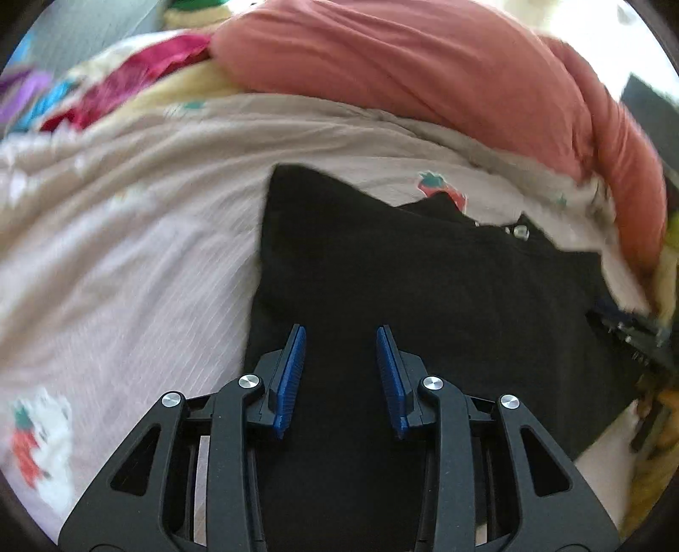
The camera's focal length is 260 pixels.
Quick one: depth of the spot at (555, 336)?
Roughly 14.8 centimetres from the viewpoint.
Where along the depth axis is the spot at (360, 141), counting from the camera?
That's 25.9 centimetres.
What is the depth value of the spot at (447, 323)?
Roughly 14.4 centimetres from the viewpoint.
